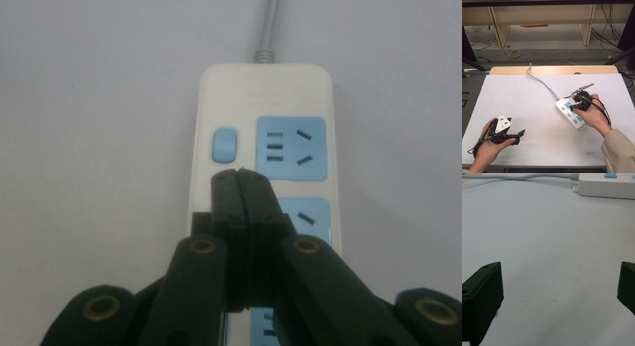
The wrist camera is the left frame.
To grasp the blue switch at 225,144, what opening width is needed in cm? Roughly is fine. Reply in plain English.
Maybe 1 centimetre.

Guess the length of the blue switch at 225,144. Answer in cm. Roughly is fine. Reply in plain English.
That's around 2 centimetres.

